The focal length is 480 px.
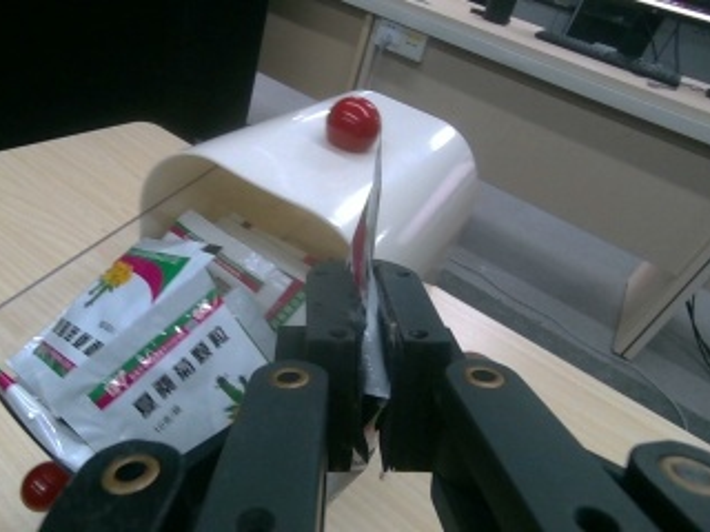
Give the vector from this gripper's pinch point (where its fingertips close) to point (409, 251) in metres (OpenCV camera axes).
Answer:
(0.024, -0.013, 0.100)

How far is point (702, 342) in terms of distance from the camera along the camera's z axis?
1.744 m

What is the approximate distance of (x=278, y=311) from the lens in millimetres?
235

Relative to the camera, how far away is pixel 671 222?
140.4cm

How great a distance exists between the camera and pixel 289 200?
179 mm

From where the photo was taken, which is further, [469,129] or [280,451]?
[469,129]

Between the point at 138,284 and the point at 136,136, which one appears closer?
the point at 138,284

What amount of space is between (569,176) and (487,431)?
1560mm

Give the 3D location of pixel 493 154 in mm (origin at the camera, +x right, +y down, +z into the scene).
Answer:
(426, -348, 1539)

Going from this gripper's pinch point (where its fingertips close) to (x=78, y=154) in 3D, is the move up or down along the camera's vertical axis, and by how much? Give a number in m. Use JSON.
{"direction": "up", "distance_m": 0.137}

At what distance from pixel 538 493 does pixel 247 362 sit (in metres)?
0.150

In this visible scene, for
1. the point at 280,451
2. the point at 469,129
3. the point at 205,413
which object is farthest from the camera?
the point at 469,129

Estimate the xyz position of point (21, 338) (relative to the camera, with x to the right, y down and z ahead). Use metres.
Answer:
(-0.137, 0.030, 0.185)

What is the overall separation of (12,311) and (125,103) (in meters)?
1.268

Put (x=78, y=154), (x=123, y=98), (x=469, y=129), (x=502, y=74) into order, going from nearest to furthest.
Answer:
(x=78, y=154)
(x=123, y=98)
(x=502, y=74)
(x=469, y=129)

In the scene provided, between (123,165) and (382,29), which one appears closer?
(123,165)

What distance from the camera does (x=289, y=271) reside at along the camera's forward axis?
246mm

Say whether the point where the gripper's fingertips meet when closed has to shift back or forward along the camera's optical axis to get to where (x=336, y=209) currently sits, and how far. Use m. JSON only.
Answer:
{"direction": "forward", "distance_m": 0.070}

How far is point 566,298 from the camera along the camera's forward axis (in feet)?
5.771

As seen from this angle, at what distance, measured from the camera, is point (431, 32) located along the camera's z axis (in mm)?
1415

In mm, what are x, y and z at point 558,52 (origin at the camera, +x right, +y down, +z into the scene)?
(564, -600, 1398)

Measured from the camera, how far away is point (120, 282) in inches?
7.73

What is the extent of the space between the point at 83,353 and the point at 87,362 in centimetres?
3.0

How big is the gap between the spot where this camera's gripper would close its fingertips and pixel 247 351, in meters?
0.091

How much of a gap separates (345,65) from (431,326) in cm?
167.0

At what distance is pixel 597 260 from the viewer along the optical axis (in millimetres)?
2054

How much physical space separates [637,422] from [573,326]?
1262 millimetres
